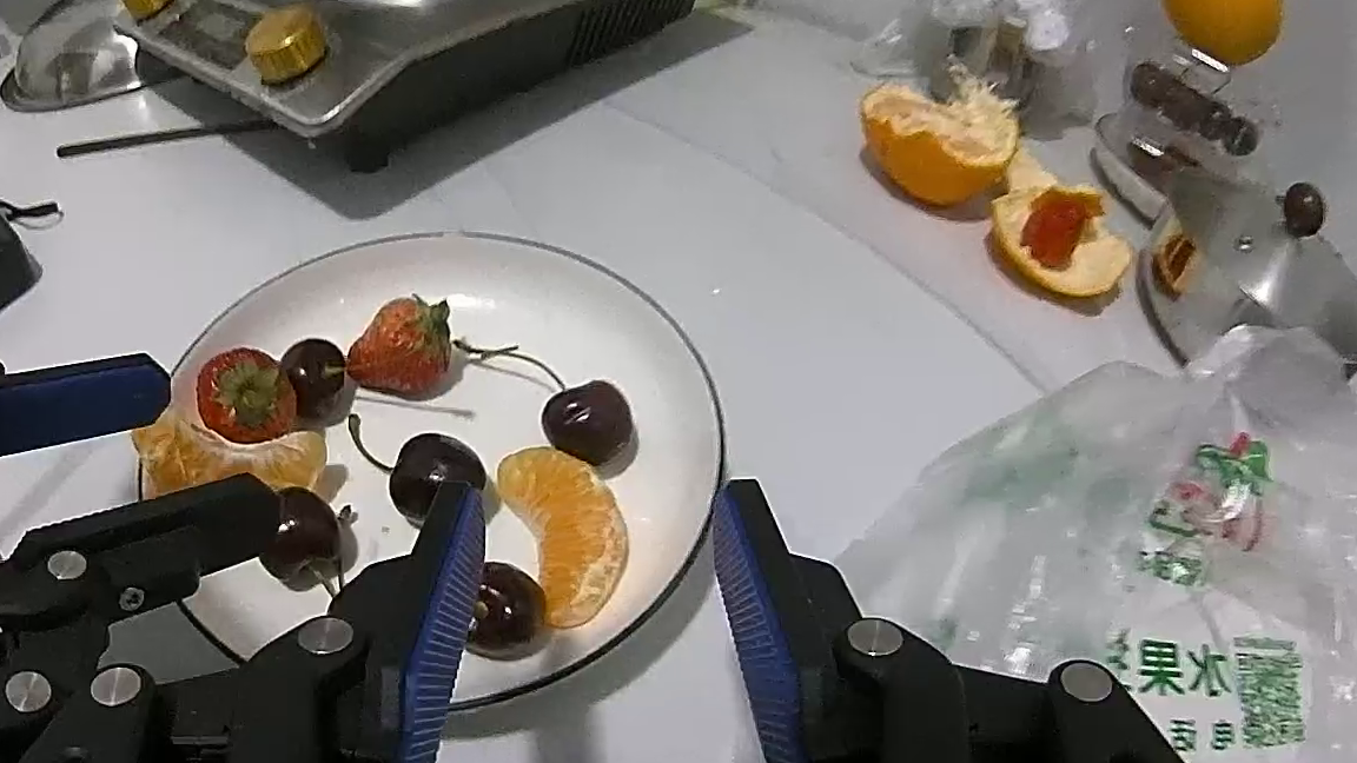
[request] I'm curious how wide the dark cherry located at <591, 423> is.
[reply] It's about 2.7 cm across.
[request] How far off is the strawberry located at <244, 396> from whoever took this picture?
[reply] Roughly 20.0 cm.
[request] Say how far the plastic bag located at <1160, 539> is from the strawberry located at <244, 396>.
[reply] Around 31.5 cm, point to point.
